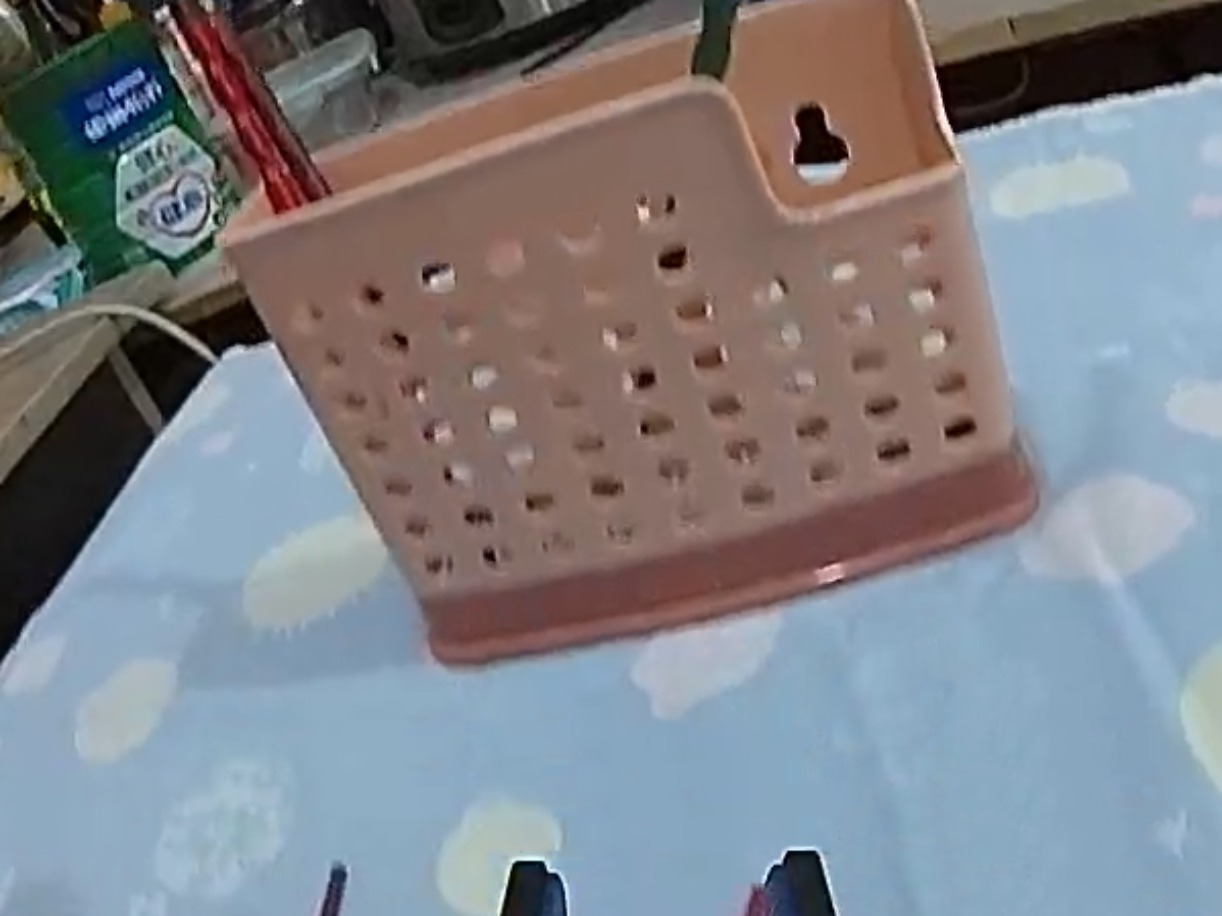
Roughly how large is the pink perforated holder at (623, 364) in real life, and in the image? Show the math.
Real span ≈ 17.8 cm
Edges: (327, 433), (974, 240)
Span in the image = √((974 − 327)² + (433 − 240)²) = 675 px
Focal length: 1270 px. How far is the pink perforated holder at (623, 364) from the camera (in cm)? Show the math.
Depth = focal length × real span ÷ span in the image = 1270 × 17.8 ÷ 675 = 33.5 cm
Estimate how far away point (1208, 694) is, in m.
0.268
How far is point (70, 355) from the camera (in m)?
0.698
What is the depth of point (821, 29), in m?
0.316
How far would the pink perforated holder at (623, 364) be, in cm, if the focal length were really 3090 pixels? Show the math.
Depth = focal length × real span ÷ span in the image = 3090 × 17.8 ÷ 675 = 81.5 cm
